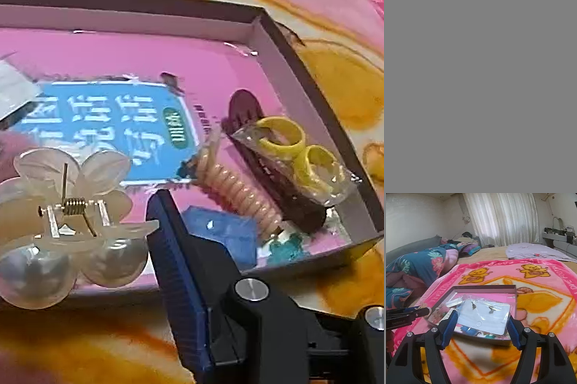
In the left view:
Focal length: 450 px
- Compute the norm of the vector from the spot at (176, 27) to the shallow grey box located at (82, 3). A rough figure will do.
- 8 cm
- Camera-to-spot at (244, 284) range? A rough figure will do.
- 9 cm
- Quick one: depth of the spot at (147, 349)? A rough figure will do.
- 21 cm
- Range to the spot at (258, 315)? A rough figure will do.
- 8 cm
- At what distance from the camera does the shallow grey box located at (82, 3) appear? A rough figure will do.
- 31 cm
